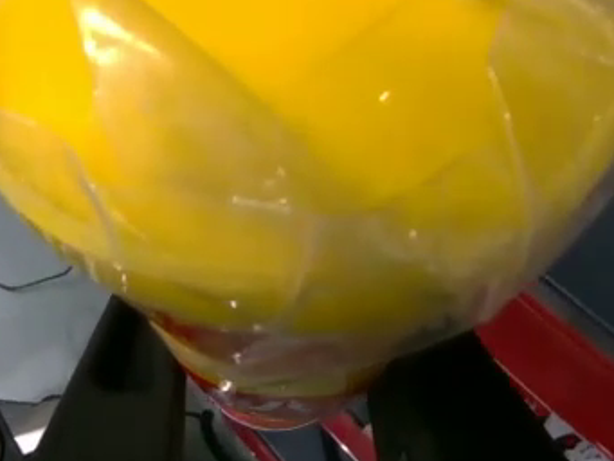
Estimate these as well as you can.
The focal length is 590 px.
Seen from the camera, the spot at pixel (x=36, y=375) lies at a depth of 1173 millimetres.
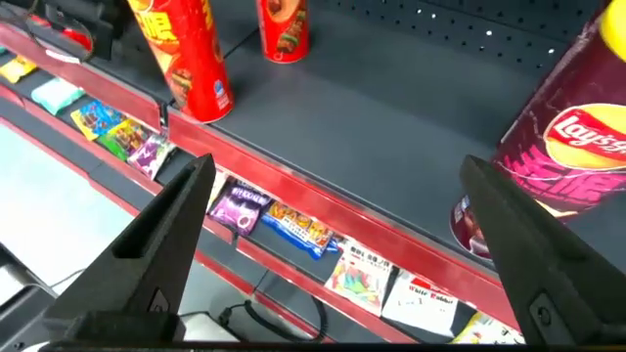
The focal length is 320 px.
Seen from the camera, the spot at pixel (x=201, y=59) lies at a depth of 305 millimetres.
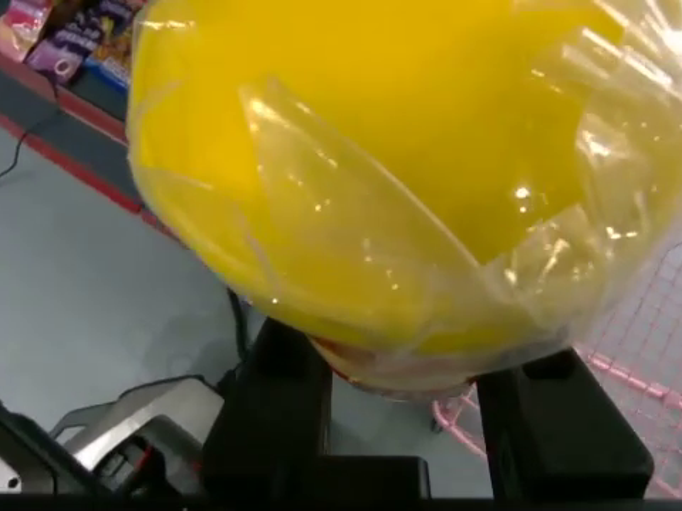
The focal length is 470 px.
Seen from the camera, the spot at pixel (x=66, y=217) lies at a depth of 1323 millimetres.
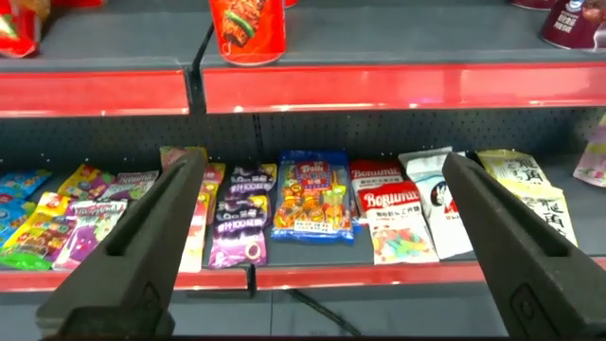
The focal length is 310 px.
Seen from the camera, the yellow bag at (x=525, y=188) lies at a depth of 692 millimetres.
